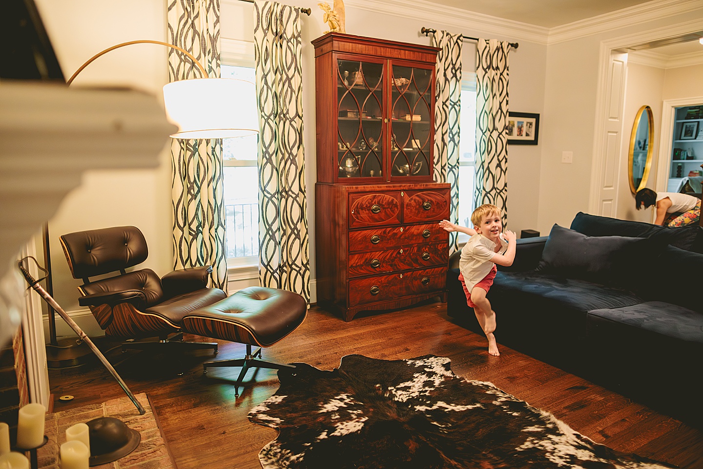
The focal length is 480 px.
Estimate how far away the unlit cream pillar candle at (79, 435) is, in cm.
125.3
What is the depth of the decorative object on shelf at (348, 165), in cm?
370.3
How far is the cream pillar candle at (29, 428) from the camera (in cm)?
89.7
